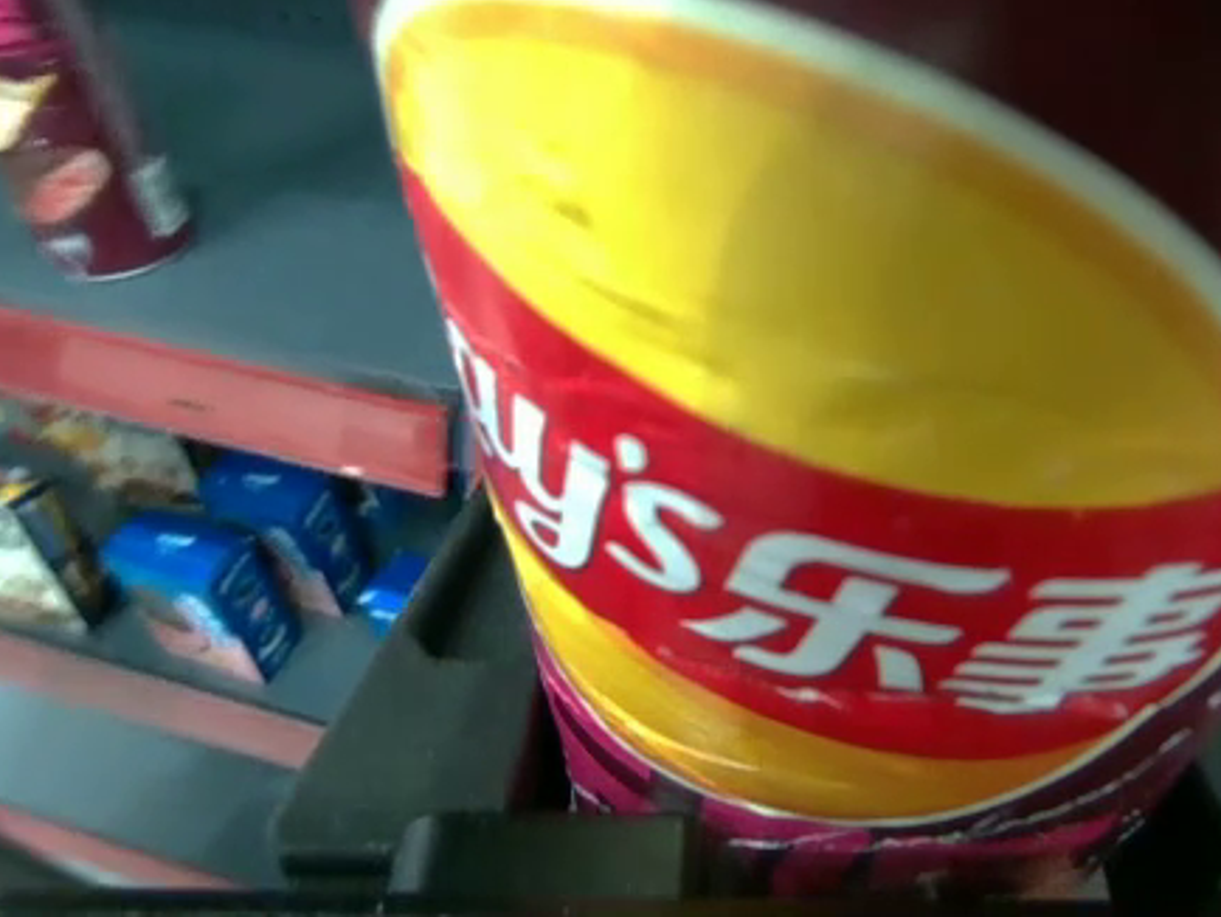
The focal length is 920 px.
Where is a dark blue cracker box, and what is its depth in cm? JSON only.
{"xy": [184, 563], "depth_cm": 66.5}
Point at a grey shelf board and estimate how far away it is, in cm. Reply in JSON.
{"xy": [296, 293], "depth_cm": 45.5}
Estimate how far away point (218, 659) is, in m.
0.718
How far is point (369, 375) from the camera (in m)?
0.415
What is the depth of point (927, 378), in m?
0.044
